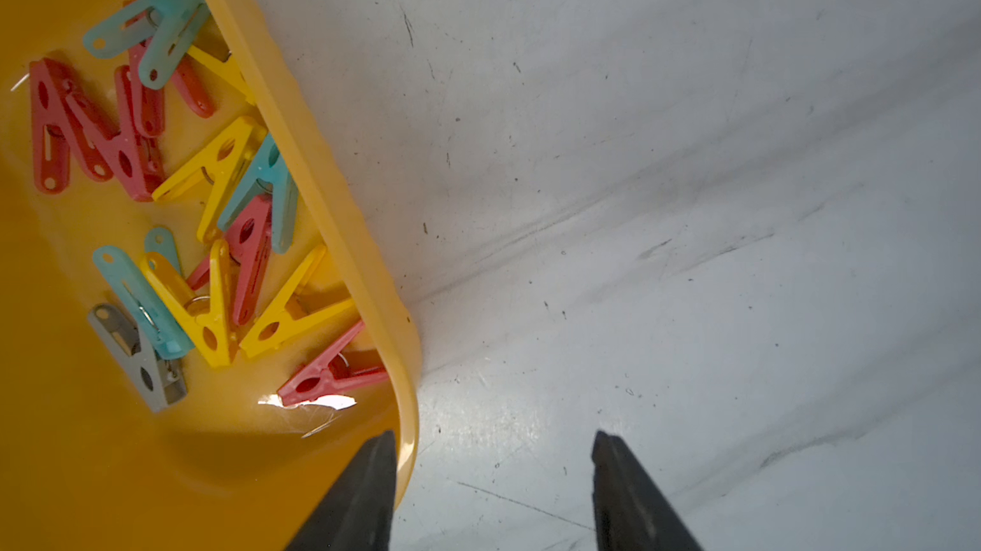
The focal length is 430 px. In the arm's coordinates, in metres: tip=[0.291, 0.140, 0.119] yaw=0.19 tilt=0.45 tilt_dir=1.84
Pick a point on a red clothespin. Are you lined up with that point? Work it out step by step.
Red clothespin: at (325, 376)
Going straight down, the gripper lands at: (508, 328)
Error right in the picture ≈ -0.082 m
Error up in the picture ≈ -0.019 m
Picture right, in the arm's axes = (cos(yaw), sin(yaw)) = (cos(0.19), sin(0.19)) = (0.982, 0.189)
Picture up, in the arm's axes = (-sin(yaw), cos(yaw)) = (-0.189, 0.982)
Move = error right × picture right + error up × picture up = -0.082 × (0.982, 0.189) + (-0.019) × (-0.189, 0.982) = (-0.077, -0.034) m
New position = tip + move = (0.291, 0.140) + (-0.077, -0.034) = (0.214, 0.106) m
Distance to move = √((-0.077)² + (-0.034)²) = 0.084 m
Lined up (within 0.02 m)? 0.084 ≥ 0.02, so no
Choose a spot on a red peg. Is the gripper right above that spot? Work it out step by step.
Red peg: at (248, 238)
Going straight down, the gripper lands at: (508, 328)
Error right in the picture ≈ -0.115 m
Error up in the picture ≈ 0.039 m
Picture right, in the arm's axes = (cos(yaw), sin(yaw)) = (cos(0.19), sin(0.19)) = (0.982, 0.189)
Picture up, in the arm's axes = (-sin(yaw), cos(yaw)) = (-0.189, 0.982)
Move = error right × picture right + error up × picture up = -0.115 × (0.982, 0.189) + 0.039 × (-0.189, 0.982) = (-0.120, 0.017) m
New position = tip + move = (0.291, 0.140) + (-0.120, 0.017) = (0.171, 0.157) m
Distance to move = √((-0.120)² + 0.017²) = 0.121 m
Lined up (within 0.02 m)? 0.121 ≥ 0.02, so no
